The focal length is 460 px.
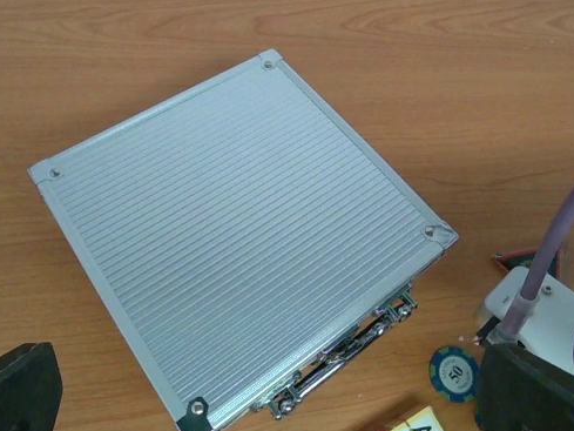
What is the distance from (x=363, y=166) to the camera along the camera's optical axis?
31.6 centimetres

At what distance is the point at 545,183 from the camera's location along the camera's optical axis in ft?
1.423

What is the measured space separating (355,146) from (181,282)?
0.151m

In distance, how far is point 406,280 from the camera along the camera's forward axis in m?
0.285

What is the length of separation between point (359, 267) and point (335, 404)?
11.5 cm

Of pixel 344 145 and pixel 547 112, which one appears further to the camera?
pixel 547 112

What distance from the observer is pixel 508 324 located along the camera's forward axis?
0.249 m

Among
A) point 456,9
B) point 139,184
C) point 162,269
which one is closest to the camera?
point 162,269

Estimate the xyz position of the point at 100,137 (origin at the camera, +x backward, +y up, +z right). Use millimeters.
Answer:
(-308, 53, -128)

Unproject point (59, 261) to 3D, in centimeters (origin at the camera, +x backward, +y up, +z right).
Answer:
(-33.6, -3.4, -17.1)

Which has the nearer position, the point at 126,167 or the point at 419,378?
the point at 126,167

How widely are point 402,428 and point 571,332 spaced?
0.129 metres

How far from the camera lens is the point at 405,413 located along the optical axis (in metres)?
0.328

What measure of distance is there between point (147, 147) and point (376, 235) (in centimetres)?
16.3

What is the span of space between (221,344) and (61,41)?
32.7 cm

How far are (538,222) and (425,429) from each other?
215mm

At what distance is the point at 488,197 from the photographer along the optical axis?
41.8 cm

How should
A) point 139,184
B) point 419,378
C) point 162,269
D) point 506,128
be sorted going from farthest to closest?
1. point 506,128
2. point 419,378
3. point 139,184
4. point 162,269

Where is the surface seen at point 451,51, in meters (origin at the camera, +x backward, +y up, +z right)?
(-0.479, 0.171, 0.170)

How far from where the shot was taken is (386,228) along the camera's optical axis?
0.971 feet

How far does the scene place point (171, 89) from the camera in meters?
0.407

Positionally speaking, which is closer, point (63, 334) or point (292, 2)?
point (63, 334)

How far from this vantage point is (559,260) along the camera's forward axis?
40.4 cm
